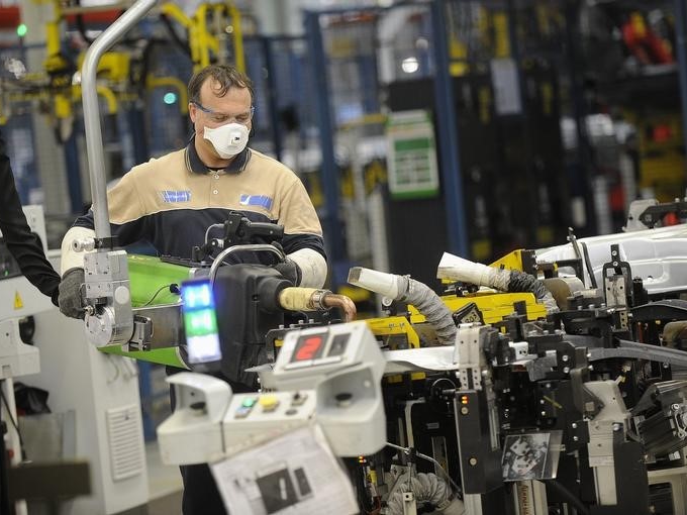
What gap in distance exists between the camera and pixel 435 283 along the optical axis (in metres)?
18.4

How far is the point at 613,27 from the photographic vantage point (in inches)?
993

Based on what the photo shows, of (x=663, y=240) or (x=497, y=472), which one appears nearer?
(x=497, y=472)

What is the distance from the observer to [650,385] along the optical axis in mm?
8685

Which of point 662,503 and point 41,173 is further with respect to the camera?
point 41,173

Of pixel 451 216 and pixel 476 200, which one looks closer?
pixel 451 216

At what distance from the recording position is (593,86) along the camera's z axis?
25429mm

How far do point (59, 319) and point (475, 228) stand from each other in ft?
40.1

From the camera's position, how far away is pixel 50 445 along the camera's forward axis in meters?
12.2

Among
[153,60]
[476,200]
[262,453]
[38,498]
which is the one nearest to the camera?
[262,453]

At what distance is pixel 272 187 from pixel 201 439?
8.01ft

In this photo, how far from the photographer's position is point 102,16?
28.1 m

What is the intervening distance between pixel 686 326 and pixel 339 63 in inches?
712

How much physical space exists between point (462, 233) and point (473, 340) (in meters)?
12.9

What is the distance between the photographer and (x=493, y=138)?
23683mm

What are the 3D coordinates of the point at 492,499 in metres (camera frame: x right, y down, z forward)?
(0.44, 0.71, 7.55)

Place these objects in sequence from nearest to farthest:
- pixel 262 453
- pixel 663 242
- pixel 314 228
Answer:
pixel 262 453
pixel 314 228
pixel 663 242

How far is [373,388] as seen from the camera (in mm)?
5741

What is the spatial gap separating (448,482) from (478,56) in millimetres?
16416

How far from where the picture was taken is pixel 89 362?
12235mm

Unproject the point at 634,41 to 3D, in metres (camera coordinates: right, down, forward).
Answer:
(2.86, -2.11, 25.08)

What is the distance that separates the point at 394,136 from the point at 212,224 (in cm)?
1355

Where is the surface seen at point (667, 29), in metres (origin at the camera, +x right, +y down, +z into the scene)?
(3.21, -2.26, 25.38)
